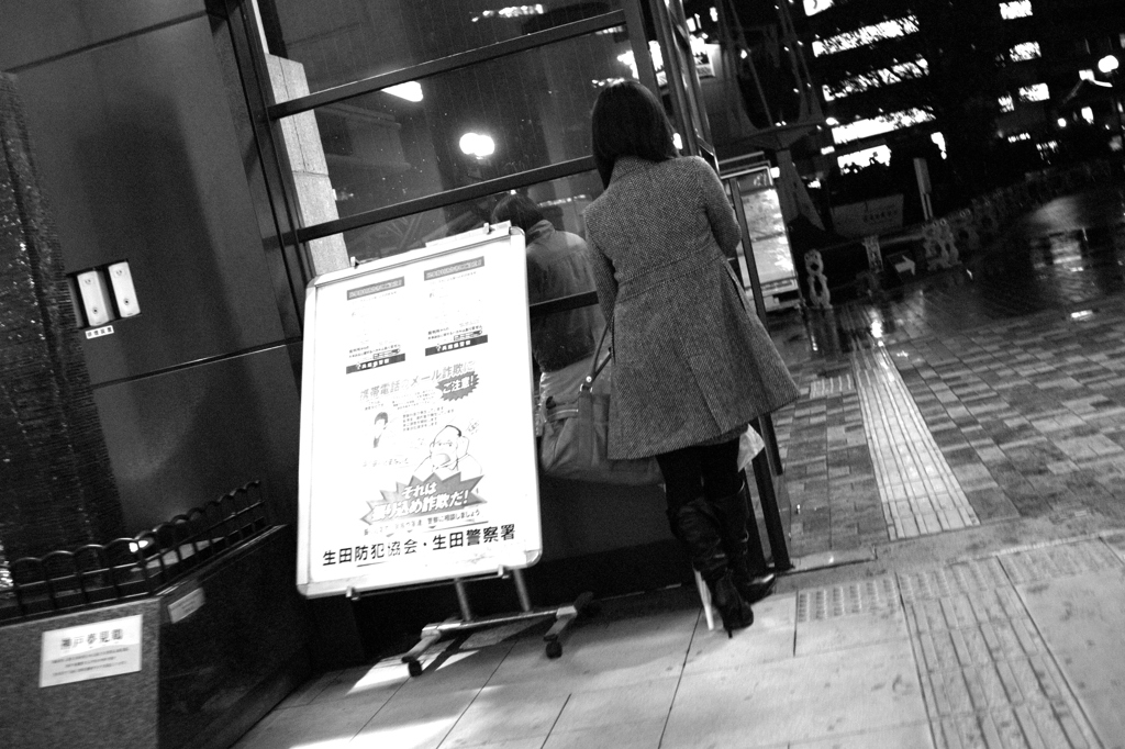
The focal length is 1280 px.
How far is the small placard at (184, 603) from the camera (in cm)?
361.4
